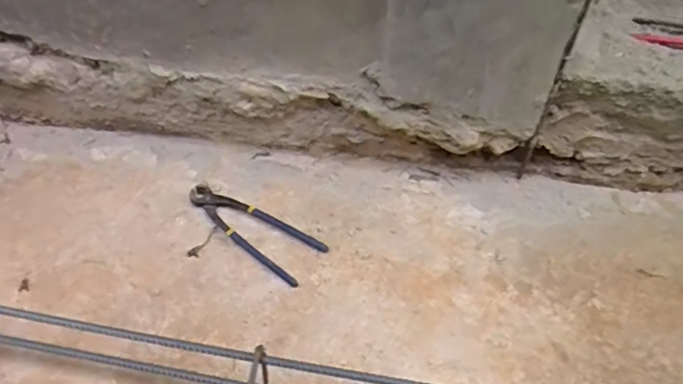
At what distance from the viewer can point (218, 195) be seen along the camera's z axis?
0.778 meters

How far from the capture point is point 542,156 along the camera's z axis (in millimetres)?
786

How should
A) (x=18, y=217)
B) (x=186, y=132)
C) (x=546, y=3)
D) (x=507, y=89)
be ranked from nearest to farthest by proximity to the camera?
(x=546, y=3) < (x=507, y=89) < (x=18, y=217) < (x=186, y=132)

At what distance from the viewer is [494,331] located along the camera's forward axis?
65.0 centimetres

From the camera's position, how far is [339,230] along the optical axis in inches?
29.40

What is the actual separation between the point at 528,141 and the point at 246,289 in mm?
431

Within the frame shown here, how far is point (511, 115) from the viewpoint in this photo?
71.3 centimetres

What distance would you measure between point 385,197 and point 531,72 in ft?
0.853

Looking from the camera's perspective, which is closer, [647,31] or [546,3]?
[546,3]

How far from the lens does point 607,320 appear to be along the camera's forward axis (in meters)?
0.664

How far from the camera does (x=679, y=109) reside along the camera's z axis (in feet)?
2.266

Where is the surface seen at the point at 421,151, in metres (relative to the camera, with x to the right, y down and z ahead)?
(0.118, -0.059, 0.808)

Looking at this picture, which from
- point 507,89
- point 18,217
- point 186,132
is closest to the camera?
point 507,89

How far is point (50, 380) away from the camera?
24.05 inches

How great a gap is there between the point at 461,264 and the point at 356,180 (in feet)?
0.673

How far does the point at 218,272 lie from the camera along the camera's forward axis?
0.708 m

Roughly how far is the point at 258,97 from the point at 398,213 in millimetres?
254

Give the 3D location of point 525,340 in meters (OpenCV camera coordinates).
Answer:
(0.215, 0.175, 0.642)

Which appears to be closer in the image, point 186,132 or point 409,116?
point 409,116

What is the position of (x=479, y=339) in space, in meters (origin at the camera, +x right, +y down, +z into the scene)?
(0.162, 0.173, 0.642)

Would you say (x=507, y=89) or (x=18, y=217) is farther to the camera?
(x=18, y=217)

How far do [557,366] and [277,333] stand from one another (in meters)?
0.323

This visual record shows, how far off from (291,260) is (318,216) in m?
0.079
